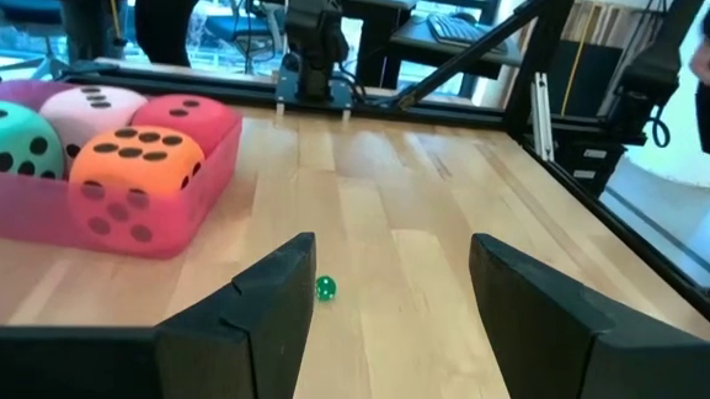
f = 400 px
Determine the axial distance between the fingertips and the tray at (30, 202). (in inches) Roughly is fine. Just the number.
7

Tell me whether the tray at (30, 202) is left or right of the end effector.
left

